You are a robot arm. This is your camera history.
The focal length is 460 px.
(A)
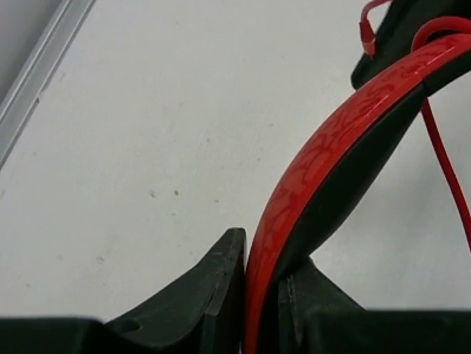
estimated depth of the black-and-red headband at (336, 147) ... 0.100 m
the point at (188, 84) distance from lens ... 0.563 m
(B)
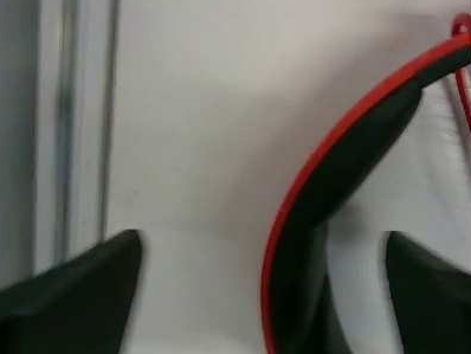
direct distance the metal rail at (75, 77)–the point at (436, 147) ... 0.139 m
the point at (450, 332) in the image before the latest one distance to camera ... 0.032 m
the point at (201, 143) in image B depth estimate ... 0.173 m
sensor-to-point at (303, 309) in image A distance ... 0.081 m
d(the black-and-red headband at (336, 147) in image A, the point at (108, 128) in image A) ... 0.494 m
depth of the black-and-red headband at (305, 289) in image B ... 0.140 m
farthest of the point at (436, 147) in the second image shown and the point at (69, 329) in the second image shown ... The point at (436, 147) in the second image shown
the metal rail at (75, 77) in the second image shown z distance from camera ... 0.188 m
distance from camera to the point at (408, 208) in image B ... 0.160 m
